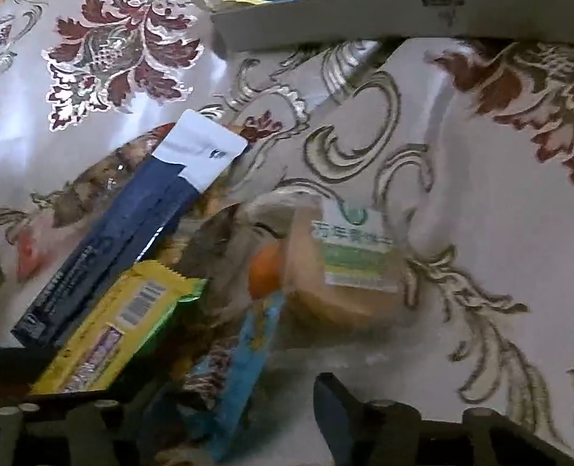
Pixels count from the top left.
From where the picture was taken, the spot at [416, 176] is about 198 mm away.
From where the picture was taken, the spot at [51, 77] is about 327 mm away.
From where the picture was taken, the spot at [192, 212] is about 234 mm away.
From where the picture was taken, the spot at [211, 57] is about 332 mm away.
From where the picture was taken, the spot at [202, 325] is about 182 mm away.
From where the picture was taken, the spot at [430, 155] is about 199 mm away.
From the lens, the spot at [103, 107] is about 316 mm away.
